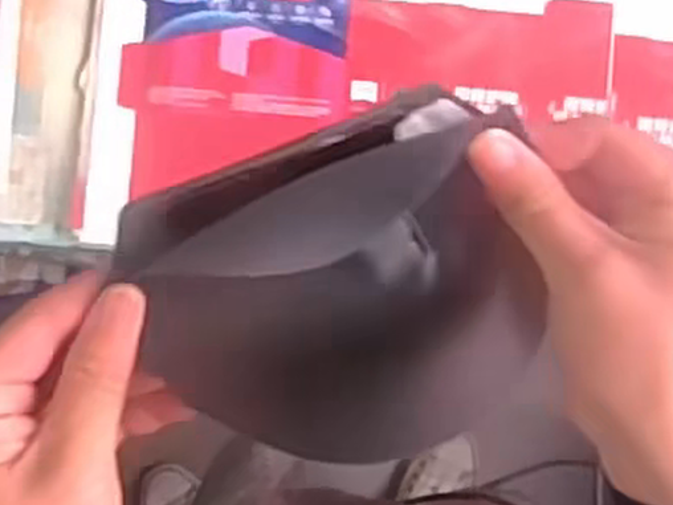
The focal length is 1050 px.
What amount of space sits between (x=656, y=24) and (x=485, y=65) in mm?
140

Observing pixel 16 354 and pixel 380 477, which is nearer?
pixel 16 354

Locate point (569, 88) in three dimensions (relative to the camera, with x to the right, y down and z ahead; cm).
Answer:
(18.1, -12.8, 81.5)

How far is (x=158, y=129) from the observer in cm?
79.3

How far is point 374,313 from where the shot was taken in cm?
36.1

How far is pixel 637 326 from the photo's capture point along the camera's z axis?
0.34 m

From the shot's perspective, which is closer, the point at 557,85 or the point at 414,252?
the point at 414,252

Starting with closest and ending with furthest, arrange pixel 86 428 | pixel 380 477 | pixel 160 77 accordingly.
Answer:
pixel 86 428 < pixel 160 77 < pixel 380 477

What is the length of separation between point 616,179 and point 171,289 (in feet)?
0.51

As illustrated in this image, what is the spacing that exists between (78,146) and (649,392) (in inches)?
21.95

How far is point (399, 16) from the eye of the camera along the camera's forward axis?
814 millimetres

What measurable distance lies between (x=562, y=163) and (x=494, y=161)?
28 mm

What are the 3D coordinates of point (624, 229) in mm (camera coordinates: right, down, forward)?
(98, -8, 354)

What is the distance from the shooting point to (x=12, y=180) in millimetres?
792

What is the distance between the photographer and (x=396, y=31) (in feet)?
2.66

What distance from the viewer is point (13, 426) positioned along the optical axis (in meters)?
0.34

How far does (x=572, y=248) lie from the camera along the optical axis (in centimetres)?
34.8

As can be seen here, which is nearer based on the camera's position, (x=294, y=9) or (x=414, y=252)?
(x=414, y=252)

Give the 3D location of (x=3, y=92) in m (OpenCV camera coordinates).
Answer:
(-0.251, -0.121, 0.798)

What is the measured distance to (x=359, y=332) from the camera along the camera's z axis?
1.179ft

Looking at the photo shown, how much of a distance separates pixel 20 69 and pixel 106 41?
6.9 cm

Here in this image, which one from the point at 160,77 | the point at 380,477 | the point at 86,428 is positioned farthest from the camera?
the point at 380,477

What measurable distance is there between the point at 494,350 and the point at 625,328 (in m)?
0.04
